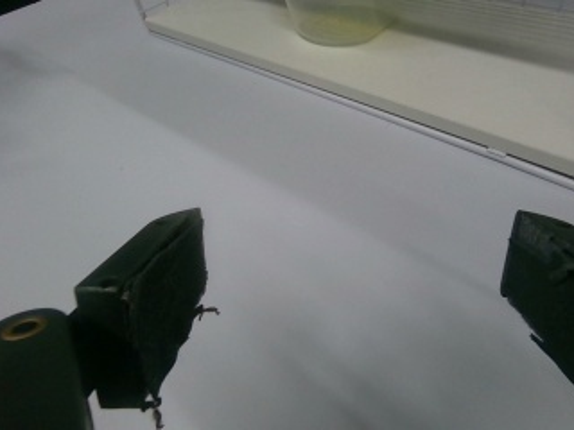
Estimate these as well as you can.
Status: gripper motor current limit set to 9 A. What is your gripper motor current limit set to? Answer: 9 A
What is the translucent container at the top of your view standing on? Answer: It is standing on a cream-coloured shelf or ledge.
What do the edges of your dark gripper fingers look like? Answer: They look worn and ragged, with small frayed bits sticking out.
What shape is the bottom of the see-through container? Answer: Its bottom is round.
what depth is point <469, 384> at
Use cm. Roughly is fine. Tell me briefly. Answer: Looks like 14 centimeters.
